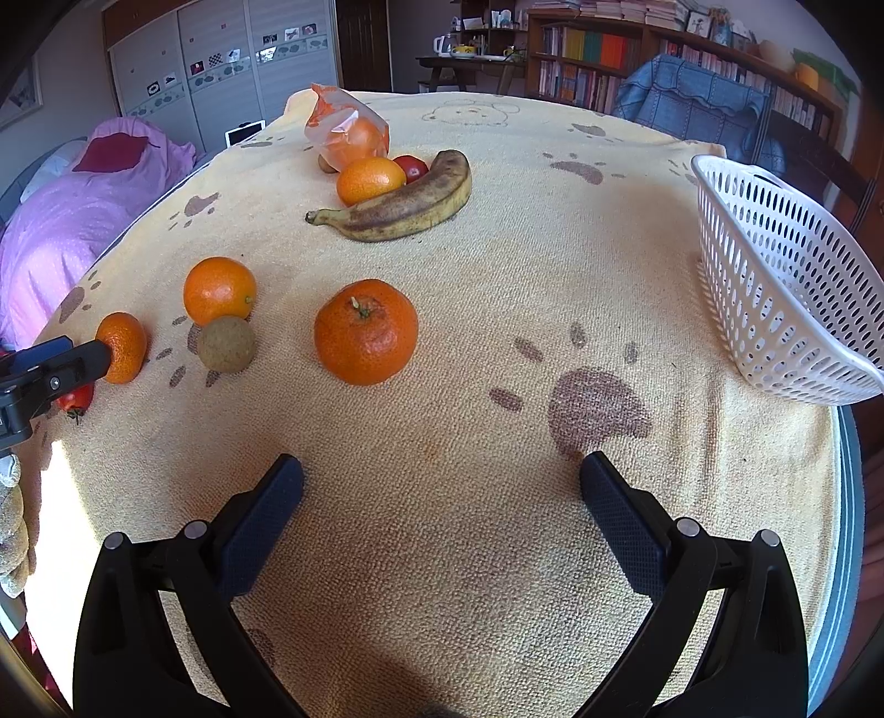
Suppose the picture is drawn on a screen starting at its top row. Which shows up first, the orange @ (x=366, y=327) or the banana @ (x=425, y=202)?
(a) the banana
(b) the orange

(a)

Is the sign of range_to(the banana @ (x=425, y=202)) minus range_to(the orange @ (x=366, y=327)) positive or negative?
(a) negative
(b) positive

(b)

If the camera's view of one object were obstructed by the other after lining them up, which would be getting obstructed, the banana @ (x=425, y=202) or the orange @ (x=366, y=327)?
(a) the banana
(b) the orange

(a)

